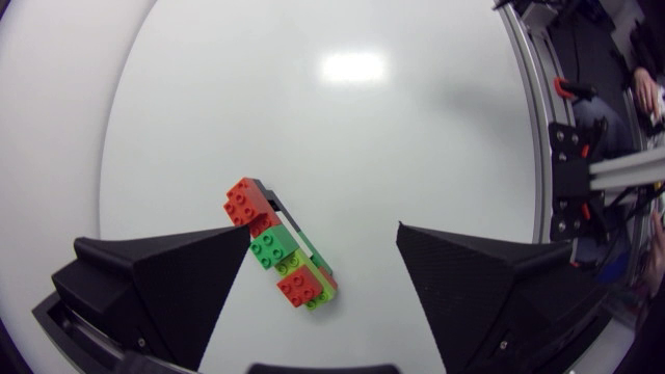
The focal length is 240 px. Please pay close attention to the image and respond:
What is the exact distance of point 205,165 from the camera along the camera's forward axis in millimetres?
323

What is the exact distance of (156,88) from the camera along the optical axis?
0.37m

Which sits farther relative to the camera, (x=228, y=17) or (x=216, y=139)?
(x=228, y=17)

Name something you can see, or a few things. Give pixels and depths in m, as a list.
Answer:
- bricks (282, 256): 0.208 m

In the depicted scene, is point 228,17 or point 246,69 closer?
point 246,69

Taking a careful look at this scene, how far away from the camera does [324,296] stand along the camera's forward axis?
0.694 feet

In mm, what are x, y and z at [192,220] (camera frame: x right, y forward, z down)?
(-197, 318, 79)

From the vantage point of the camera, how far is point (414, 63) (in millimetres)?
281

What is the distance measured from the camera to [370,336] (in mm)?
252

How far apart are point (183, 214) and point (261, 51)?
0.28m

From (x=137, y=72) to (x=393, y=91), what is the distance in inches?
21.99

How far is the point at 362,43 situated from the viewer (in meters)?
0.30

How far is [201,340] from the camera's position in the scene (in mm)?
56

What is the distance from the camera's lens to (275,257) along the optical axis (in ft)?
0.68

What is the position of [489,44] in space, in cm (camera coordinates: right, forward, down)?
(26.4, 26.1, -19.6)

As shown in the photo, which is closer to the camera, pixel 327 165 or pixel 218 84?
pixel 327 165

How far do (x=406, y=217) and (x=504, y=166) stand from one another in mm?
153

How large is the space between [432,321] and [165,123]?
0.45 meters
